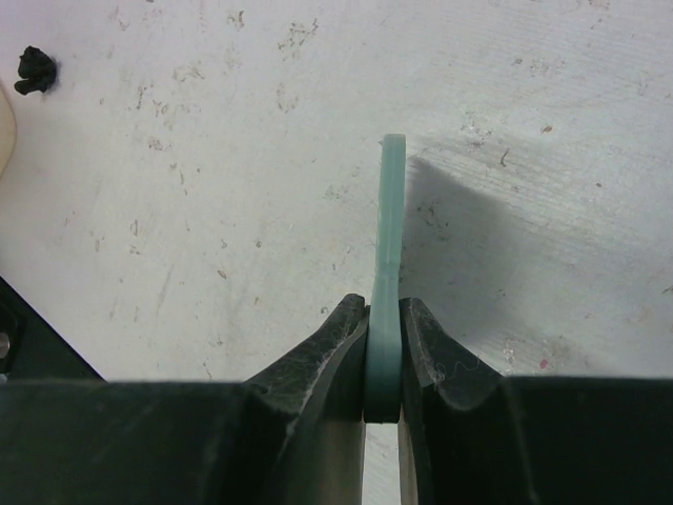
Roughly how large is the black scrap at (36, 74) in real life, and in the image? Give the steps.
Actual size ≈ 4.2 cm
Opposite edges: (33, 90), (41, 51)
Size in the image = √((41 − 33)² + (90 − 51)²) = 40 px
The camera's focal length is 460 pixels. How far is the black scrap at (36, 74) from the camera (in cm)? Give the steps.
Depth = focal length × actual size / size in the image = 460 × 4.2 / 40 = 48.3 cm
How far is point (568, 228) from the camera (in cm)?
24.8
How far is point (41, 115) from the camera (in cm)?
50.5
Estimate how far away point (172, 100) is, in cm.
40.3
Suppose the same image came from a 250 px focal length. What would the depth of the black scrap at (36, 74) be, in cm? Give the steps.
Depth = focal length × actual size / size in the image = 250 × 4.2 / 40 = 26.2 cm
